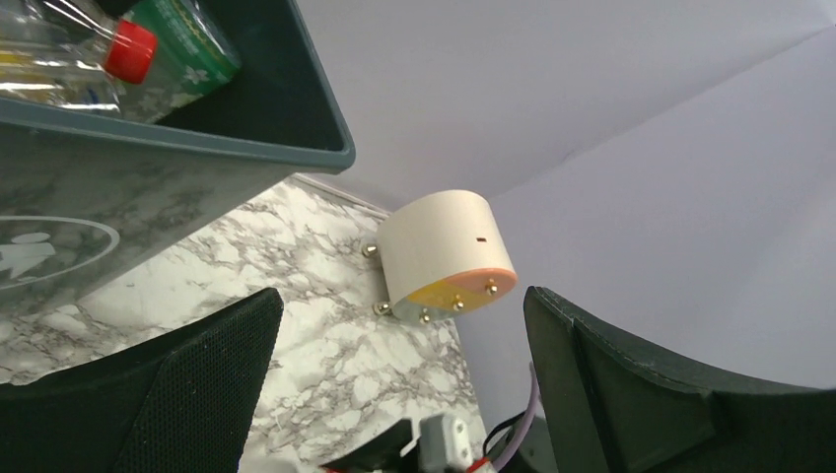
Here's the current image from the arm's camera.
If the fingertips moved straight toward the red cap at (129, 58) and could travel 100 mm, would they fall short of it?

Yes

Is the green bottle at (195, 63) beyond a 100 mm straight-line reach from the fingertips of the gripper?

Yes

